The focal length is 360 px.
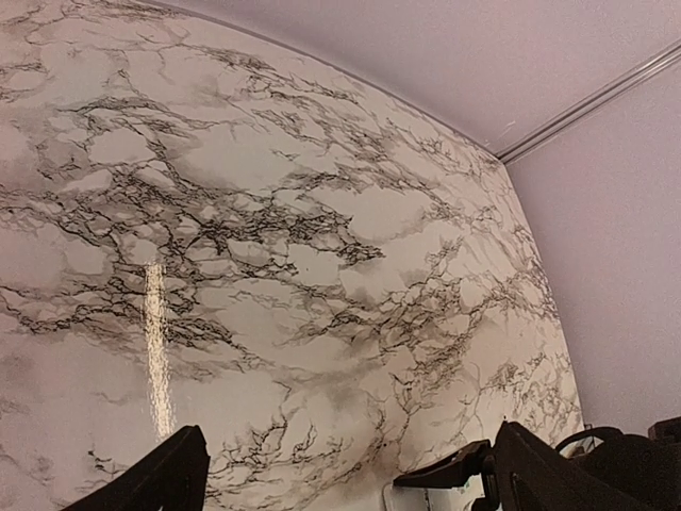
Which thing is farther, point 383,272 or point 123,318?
point 383,272

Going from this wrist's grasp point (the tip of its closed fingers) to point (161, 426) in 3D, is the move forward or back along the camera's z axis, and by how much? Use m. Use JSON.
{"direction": "forward", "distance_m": 0.107}

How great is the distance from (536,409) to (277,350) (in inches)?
18.51

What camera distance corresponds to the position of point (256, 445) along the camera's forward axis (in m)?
0.235

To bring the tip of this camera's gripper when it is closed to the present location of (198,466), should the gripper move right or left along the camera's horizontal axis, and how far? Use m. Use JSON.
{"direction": "left", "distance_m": 0.044}

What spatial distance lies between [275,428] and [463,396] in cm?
24.9

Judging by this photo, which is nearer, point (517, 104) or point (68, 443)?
point (68, 443)

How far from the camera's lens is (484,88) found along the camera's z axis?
64.8 centimetres

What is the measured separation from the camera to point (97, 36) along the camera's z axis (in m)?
0.263

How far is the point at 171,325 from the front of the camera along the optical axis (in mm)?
232

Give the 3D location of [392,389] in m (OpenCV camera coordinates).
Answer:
(0.044, 0.123, 0.336)

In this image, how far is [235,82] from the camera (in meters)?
0.363

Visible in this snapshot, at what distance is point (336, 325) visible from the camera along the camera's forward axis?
1.069 ft

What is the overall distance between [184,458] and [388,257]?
348 millimetres

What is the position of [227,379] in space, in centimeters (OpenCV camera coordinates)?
(-8.7, 8.4, 24.3)

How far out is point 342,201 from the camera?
1.296 feet

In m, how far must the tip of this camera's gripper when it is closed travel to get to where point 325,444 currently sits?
0.201

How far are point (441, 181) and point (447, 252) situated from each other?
0.142 metres

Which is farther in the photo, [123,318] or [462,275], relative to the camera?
[462,275]

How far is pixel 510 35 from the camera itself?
0.517m

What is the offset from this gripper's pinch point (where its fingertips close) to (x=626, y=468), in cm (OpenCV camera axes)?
(15.1, 5.9, 3.9)

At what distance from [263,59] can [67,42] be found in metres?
0.248

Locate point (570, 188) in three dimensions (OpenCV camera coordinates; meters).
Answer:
(0.553, -0.184, 0.759)

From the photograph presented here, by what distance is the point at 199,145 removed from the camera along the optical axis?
303 millimetres

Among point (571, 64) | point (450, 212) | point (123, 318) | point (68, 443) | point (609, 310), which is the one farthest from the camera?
point (609, 310)

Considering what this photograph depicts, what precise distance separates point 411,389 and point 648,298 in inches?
25.46

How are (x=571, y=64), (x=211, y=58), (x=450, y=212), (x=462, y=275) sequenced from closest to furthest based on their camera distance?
1. (x=211, y=58)
2. (x=462, y=275)
3. (x=450, y=212)
4. (x=571, y=64)
